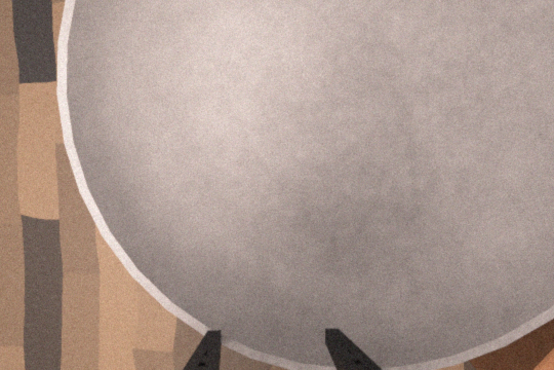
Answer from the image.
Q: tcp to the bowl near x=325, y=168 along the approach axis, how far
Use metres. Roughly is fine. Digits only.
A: 0.05
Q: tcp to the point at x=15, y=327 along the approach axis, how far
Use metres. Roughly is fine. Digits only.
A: 0.07
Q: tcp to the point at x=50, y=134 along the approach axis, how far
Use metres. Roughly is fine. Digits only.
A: 0.07
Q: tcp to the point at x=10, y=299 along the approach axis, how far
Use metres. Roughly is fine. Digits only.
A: 0.07
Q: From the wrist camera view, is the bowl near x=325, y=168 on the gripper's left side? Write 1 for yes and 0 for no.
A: 0
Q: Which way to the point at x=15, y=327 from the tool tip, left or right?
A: left
